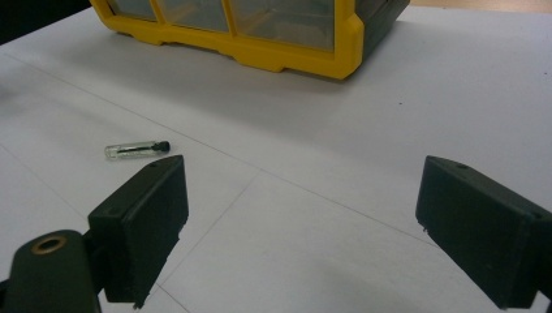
Question: closest to cam between the surface at 121,99 and the vial at 137,149?
Answer: the vial at 137,149

Question: How much further from the lens than the surface at 474,230 is the surface at 141,128? Use millimeters.
Answer: 179 mm

Question: How far is the vial at 137,149 away from the surface at 520,192? Use millimeters.
Answer: 259 mm

Question: Please determine whether the surface at 520,192 is closer to the camera than the surface at 274,68. Yes or no?
Answer: yes

Question: what is distance of the surface at 274,189 to the camera
Use millimeters.
Answer: 187 mm

Question: Estimate the distance from the camera to the surface at 145,264. Use millimeters.
Answer: 69 mm

Question: How far is the surface at 274,68 to the surface at 141,128? Use millimeters.
Answer: 136 mm

Question: Judging from the image, how far is the surface at 145,264 from the surface at 274,189? Use millimeters.
Answer: 122 mm

